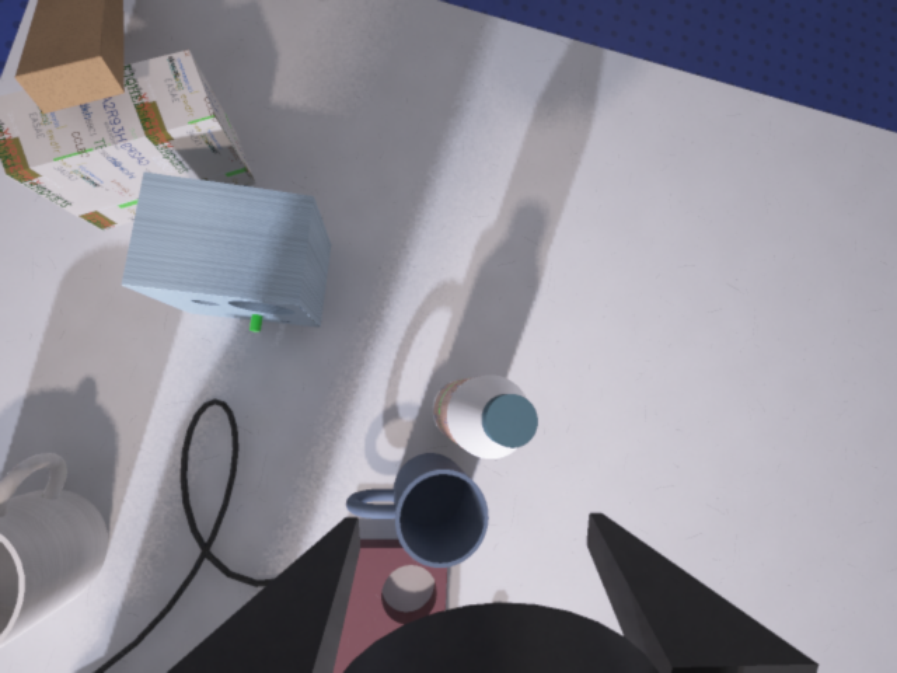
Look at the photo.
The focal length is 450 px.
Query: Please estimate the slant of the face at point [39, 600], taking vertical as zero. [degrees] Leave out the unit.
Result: 1
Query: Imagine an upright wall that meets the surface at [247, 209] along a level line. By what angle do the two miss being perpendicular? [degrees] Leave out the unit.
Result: 0
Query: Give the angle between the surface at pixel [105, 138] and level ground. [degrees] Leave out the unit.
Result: 1
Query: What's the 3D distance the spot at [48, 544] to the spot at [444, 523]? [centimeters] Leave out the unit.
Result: 28
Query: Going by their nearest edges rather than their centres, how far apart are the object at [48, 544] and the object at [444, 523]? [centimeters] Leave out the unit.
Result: 19
